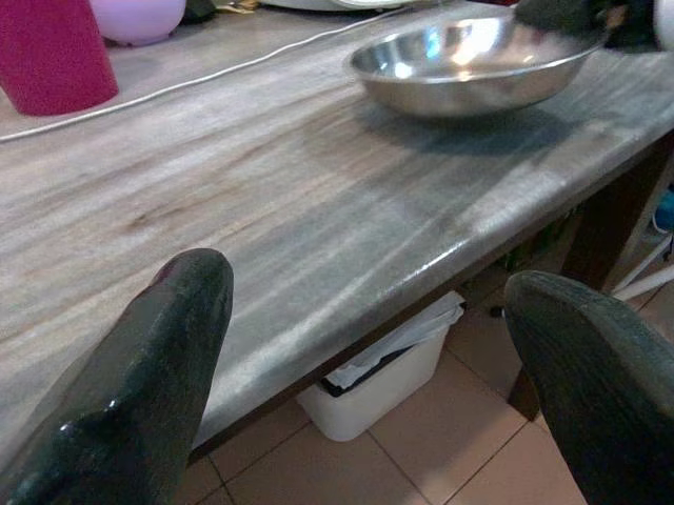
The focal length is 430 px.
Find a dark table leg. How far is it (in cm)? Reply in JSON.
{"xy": [623, 228], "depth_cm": 53.3}
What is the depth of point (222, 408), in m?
0.14
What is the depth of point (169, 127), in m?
0.32
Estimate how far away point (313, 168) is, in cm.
25.4
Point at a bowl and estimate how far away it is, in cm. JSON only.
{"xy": [486, 65], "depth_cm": 32.3}
